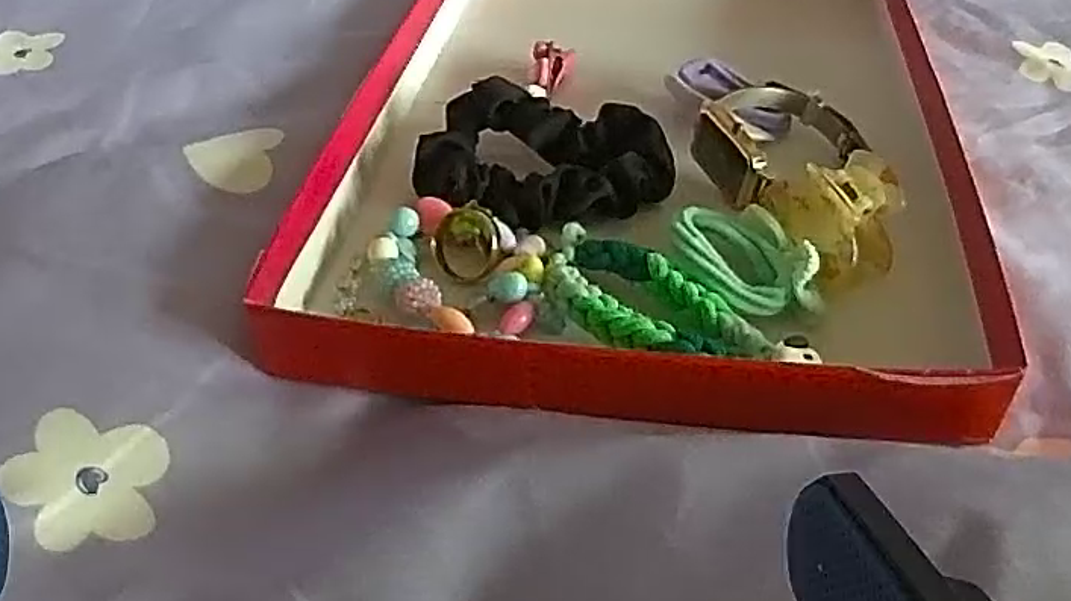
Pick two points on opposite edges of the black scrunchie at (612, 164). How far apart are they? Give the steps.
True span ~ 8.5 cm
Edge pixels: (426, 135), (673, 188)
Span in the image = sqrt((673 - 426)**2 + (188 - 135)**2) = 253 px
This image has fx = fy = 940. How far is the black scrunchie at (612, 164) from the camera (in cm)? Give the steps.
Depth = focal length * true span / span in the image = 940 * 8.5 / 253 = 31.6 cm
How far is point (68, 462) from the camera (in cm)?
22.2
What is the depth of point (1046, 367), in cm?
22.4
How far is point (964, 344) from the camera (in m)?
0.23
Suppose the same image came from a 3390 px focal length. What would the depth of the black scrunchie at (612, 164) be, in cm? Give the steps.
Depth = focal length * true span / span in the image = 3390 * 8.5 / 253 = 113.9 cm
